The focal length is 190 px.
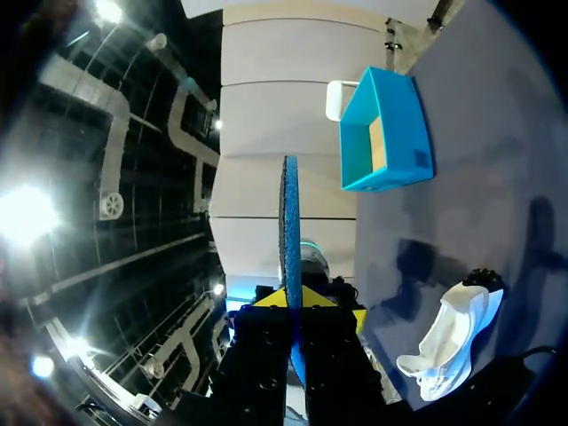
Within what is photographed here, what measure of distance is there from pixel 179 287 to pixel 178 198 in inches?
97.68

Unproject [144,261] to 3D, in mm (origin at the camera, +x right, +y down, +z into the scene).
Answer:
(-3427, 971, 3103)

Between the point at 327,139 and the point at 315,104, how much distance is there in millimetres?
406

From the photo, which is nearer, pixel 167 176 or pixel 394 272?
pixel 394 272

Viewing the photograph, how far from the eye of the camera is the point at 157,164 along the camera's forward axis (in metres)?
3.389

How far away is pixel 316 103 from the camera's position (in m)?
1.655

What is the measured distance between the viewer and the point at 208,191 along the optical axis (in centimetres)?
548.2

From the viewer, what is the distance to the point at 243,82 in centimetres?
152.3

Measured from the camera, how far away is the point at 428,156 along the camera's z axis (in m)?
0.343

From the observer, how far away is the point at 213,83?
4.041 meters

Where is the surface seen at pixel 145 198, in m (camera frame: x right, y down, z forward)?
(-3.366, -0.448, 3.179)

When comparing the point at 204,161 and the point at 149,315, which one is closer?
the point at 149,315

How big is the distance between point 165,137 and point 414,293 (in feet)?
16.868

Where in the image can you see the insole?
[290, 221]

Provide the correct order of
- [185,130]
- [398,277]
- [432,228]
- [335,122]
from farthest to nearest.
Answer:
[185,130], [335,122], [398,277], [432,228]

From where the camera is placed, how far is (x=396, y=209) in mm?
542

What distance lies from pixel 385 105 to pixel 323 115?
62.40 inches

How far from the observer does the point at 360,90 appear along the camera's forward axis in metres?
0.444

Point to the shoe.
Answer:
(449, 343)
